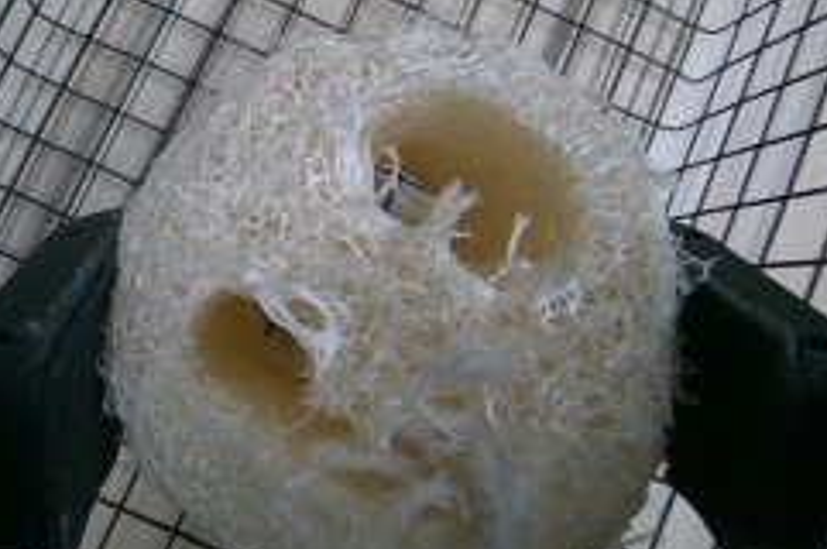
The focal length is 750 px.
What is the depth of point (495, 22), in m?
0.181
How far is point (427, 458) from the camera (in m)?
0.070
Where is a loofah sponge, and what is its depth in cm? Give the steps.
Pixel: (396, 317)
Opposite edges: (118, 259), (673, 370)
Span in pixels = √((673 − 118)² + (370 − 259)²) = 566 px
Real span ≈ 5.9 cm
Distance from the camera = focal length × real span ÷ span in pixels = 750 × 5.9 ÷ 566 = 7.8 cm
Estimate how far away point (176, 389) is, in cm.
7.4
